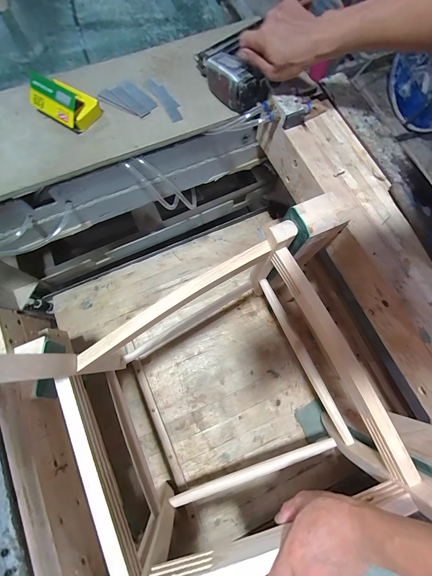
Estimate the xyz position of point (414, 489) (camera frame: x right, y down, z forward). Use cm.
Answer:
(27.3, 27.7, 35.6)

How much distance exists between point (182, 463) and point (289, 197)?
34.48 inches

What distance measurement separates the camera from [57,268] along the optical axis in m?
0.886

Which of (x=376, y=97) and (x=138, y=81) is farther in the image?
(x=376, y=97)

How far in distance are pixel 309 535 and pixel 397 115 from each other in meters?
2.108

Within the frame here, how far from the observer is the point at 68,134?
50.3 centimetres

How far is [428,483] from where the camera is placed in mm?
354

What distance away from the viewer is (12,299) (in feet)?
2.395

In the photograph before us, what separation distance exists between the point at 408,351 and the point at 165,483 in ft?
2.248

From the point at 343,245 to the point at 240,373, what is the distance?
0.498 meters

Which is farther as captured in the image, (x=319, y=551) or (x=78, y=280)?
(x=78, y=280)

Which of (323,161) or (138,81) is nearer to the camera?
(323,161)

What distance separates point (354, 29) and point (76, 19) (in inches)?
29.56

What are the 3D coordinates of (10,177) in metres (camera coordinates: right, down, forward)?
(-0.371, -0.200, 0.468)

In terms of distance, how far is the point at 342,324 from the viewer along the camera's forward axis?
0.803 meters

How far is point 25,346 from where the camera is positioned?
0.402 m

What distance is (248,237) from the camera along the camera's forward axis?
91.8 cm

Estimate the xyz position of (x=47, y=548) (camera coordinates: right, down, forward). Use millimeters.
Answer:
(-211, 326, 324)

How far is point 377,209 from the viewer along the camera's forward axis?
0.456 m

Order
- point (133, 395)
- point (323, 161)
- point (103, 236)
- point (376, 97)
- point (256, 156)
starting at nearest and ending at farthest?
point (323, 161) < point (256, 156) < point (133, 395) < point (103, 236) < point (376, 97)

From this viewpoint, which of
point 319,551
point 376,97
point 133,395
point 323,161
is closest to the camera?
point 319,551

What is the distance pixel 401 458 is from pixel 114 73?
912 mm

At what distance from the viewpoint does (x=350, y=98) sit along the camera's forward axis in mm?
526
